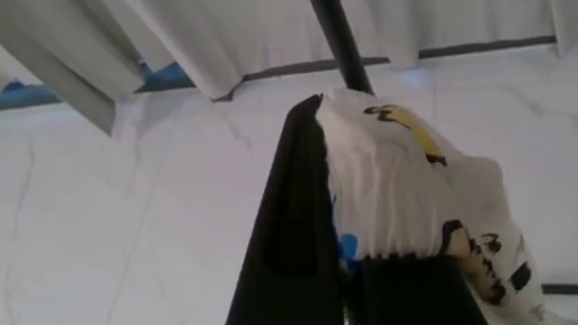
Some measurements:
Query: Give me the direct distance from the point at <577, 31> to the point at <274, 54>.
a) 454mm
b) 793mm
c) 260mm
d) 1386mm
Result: b) 793mm
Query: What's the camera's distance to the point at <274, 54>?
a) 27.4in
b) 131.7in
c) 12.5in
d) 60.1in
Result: d) 60.1in
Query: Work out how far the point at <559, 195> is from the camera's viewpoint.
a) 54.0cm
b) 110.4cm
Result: b) 110.4cm
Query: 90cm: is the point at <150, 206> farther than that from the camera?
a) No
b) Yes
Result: b) Yes
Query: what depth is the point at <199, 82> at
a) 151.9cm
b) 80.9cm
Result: a) 151.9cm
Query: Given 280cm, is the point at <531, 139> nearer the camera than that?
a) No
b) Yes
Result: b) Yes
